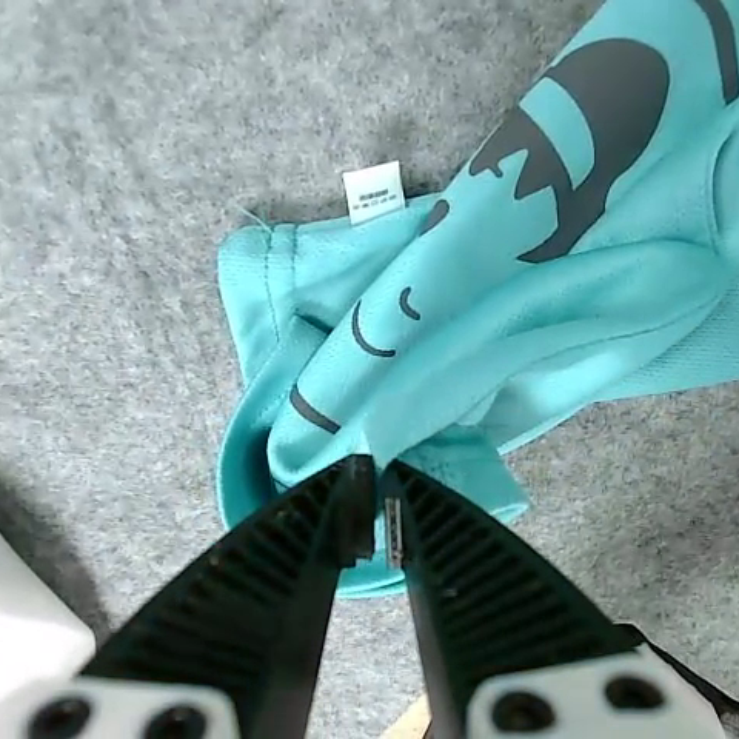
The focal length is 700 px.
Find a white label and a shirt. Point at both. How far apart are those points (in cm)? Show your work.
White label: at (373, 191), depth ≈ 18.1 cm
Shirt: at (624, 277), depth ≈ 16.8 cm
Difference across the image ≈ 6.5 cm
Depth difference = 18.1 - 16.8 = 1.3 cm
Distance = √(difference across the image² + depth difference²) = √(6.5² + 1.3²) = 6.6 cm
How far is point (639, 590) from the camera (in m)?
0.24
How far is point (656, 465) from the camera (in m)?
0.22
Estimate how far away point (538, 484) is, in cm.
22.4
